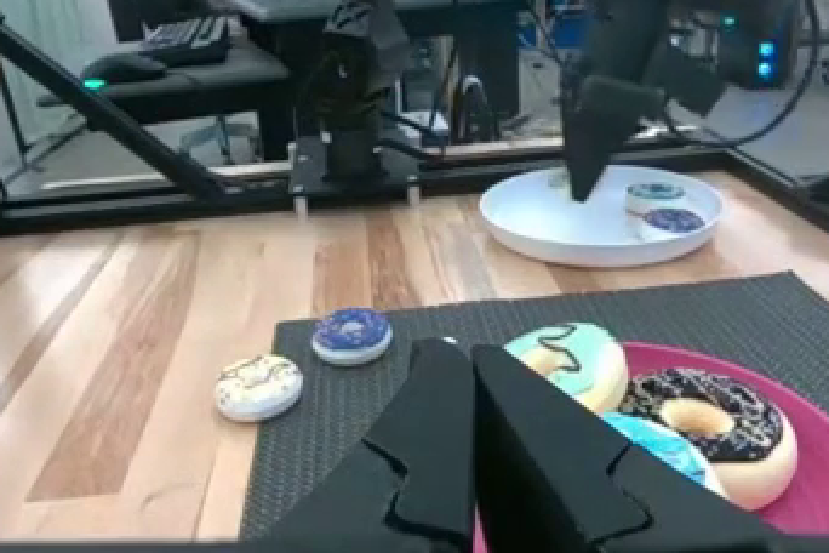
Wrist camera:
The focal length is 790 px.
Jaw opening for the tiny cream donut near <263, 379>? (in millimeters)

About 47mm.

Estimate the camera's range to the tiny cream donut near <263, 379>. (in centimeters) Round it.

About 44cm.

